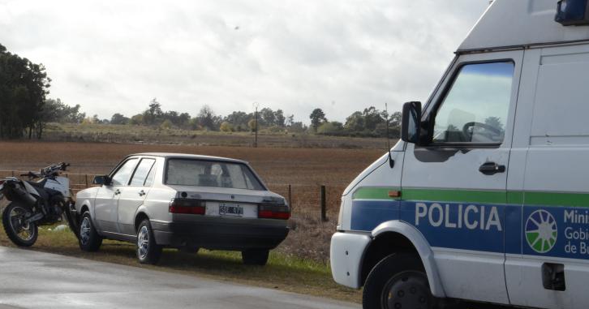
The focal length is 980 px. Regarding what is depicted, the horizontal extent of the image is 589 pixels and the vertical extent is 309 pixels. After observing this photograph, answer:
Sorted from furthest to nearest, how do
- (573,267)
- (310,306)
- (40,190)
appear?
(40,190) > (310,306) > (573,267)

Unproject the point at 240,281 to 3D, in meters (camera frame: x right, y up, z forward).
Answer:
(-0.66, -1.56, 11.98)

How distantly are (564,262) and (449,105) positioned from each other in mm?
1572

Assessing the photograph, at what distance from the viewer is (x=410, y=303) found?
763 cm

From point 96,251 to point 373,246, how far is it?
7874mm

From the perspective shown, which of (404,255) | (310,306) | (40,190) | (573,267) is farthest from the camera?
(40,190)

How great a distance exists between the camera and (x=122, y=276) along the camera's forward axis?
11470 mm

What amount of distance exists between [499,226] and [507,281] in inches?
15.5

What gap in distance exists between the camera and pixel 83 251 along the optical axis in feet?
49.2

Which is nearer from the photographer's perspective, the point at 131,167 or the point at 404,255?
the point at 404,255

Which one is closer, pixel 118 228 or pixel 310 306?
pixel 310 306

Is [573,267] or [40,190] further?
[40,190]

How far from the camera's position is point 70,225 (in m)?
15.5

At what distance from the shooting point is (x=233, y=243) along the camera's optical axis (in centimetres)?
1291

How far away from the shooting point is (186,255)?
14.9 metres

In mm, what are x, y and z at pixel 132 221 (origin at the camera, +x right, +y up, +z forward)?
(-2258, -939, 13625)

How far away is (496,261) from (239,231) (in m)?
6.24

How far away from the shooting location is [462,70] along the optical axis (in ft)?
24.7

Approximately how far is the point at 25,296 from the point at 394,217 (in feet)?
13.1

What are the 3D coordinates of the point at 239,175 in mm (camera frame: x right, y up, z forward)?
(-765, -295, 13657)

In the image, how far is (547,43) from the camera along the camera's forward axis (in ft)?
23.0

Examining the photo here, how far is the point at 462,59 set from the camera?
24.7 ft

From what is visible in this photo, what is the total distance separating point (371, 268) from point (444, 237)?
1.04 metres
